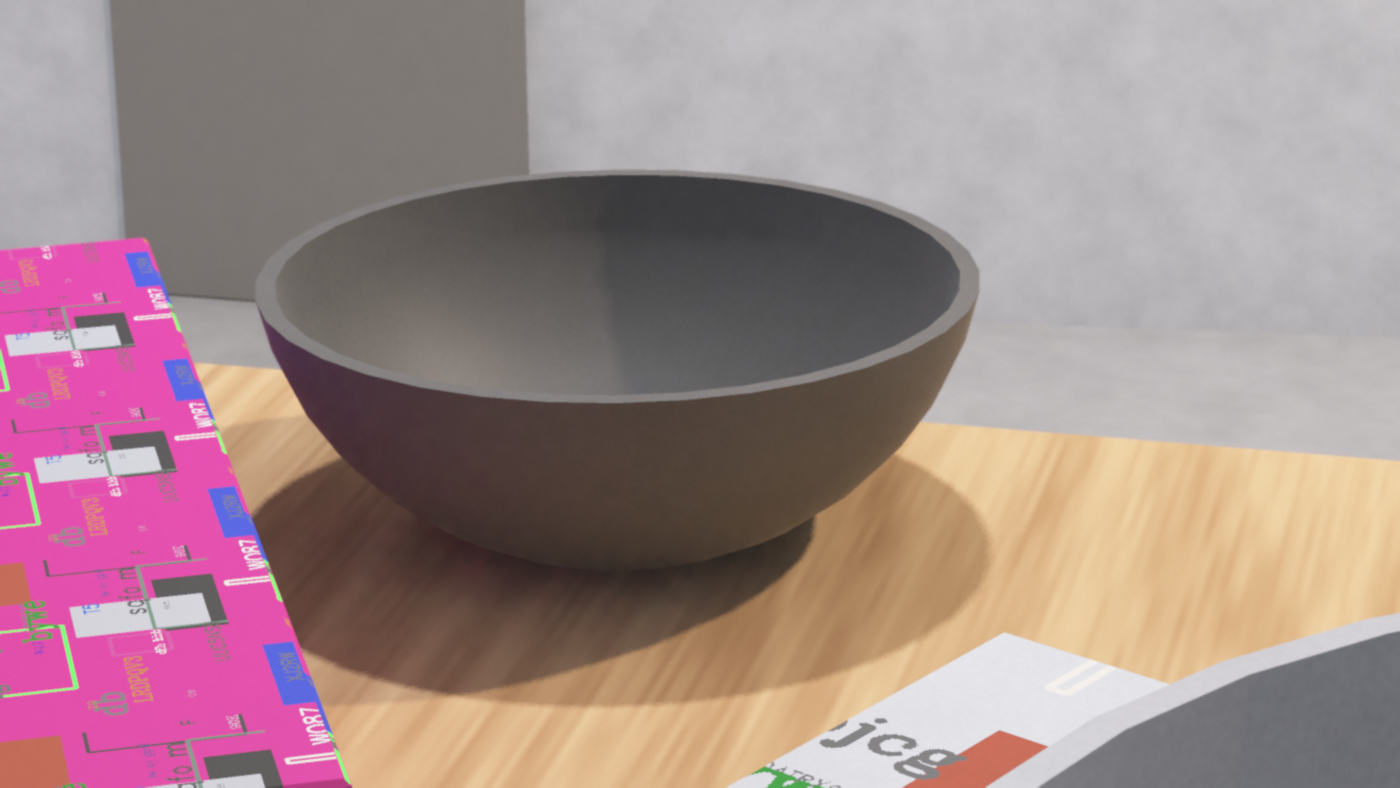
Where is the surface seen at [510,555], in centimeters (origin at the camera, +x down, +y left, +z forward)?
(2.4, 2.9, 54.7)

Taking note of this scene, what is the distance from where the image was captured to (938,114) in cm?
291.0

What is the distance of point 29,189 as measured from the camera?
304.1 centimetres

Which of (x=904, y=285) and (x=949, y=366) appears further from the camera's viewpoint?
(x=904, y=285)

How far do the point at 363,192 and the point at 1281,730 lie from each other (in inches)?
106.54

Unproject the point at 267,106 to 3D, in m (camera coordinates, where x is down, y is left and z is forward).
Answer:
(-0.235, 0.353, 2.960)

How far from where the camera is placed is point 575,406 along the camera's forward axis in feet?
1.638

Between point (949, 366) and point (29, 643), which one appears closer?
point (29, 643)

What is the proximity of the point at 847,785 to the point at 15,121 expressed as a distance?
8.862ft

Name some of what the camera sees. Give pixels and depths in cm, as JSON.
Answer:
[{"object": "bowl", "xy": [618, 326], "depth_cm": 59.7}]

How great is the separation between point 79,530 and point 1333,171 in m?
2.493

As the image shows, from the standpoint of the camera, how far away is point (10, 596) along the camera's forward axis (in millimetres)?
446

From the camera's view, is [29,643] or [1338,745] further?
[29,643]

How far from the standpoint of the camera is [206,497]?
0.476 m

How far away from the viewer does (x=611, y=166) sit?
116.66 inches

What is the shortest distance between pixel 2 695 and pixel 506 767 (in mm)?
83

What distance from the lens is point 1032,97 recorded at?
2.894 m

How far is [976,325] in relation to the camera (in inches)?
116.51
